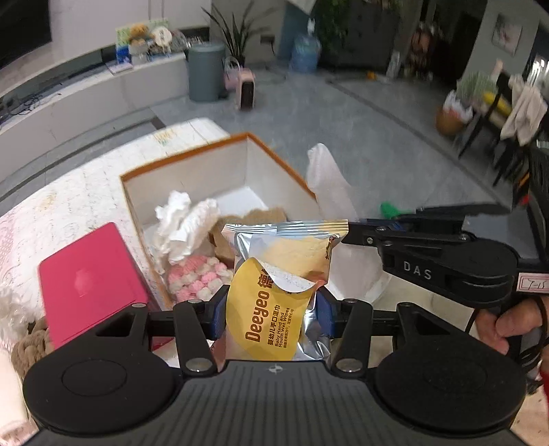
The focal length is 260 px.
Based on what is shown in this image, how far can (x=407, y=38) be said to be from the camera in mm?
2721

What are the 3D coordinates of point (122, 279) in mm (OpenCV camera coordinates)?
(-135, 43, 194)

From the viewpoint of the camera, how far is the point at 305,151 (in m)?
1.225

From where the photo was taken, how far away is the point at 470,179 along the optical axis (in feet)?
4.601

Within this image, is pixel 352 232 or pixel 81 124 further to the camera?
pixel 81 124

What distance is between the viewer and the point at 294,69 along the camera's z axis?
2048 mm

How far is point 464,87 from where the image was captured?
4.967 feet

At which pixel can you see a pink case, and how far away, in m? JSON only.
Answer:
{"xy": [87, 281], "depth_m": 0.185}

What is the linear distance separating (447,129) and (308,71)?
133.1 centimetres

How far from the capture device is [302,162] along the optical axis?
116.6 cm

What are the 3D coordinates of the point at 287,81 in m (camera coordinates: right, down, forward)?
(0.094, -1.198, 1.829)

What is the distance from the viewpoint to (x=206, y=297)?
27.6 centimetres

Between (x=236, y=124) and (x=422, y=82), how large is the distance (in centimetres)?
335.3

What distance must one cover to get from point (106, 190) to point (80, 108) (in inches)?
48.68

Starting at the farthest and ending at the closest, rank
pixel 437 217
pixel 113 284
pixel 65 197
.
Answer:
pixel 65 197 → pixel 113 284 → pixel 437 217

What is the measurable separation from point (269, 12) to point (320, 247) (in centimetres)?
230.6

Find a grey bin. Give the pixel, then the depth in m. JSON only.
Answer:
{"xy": [205, 72], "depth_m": 1.293}

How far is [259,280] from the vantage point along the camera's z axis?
11.2 cm

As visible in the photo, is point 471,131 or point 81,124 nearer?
point 81,124
